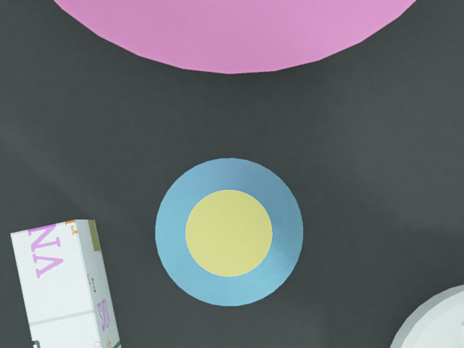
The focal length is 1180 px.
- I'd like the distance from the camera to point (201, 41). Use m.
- That's 0.539 meters.
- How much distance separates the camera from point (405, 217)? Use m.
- It's 0.555 meters away.
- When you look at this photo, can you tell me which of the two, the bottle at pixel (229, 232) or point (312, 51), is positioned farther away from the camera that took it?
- Point (312, 51) is the farther one.
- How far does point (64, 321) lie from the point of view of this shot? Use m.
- It's 0.483 meters away.
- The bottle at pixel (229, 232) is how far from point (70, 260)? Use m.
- Around 0.100 meters, point to point.
